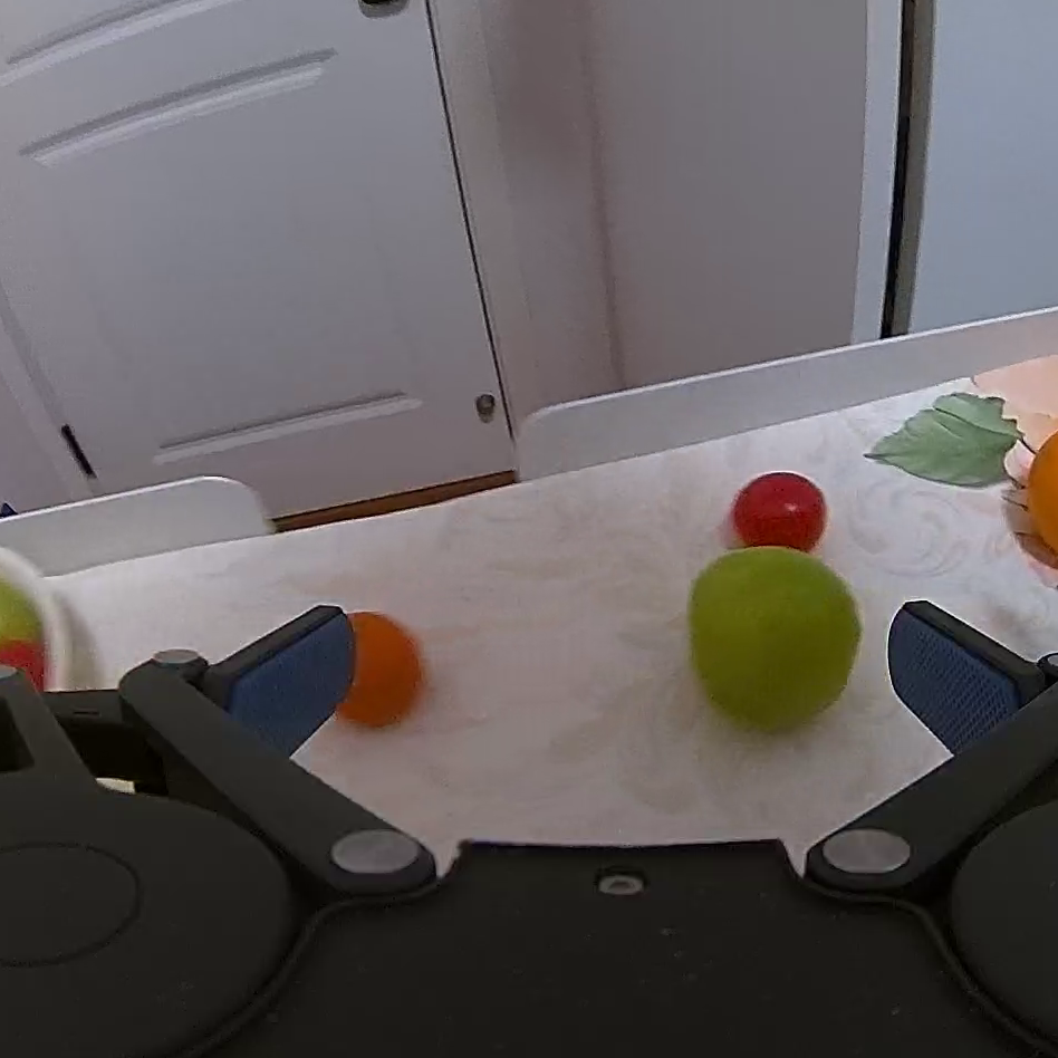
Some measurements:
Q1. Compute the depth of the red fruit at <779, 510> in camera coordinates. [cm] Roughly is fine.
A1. 28 centimetres

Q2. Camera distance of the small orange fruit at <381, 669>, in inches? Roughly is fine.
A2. 9 inches

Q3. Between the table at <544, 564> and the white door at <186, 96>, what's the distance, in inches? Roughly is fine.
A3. 39 inches

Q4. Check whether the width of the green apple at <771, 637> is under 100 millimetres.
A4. yes

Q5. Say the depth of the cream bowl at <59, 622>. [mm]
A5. 245 millimetres

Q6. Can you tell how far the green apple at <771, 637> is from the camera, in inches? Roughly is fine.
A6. 8 inches

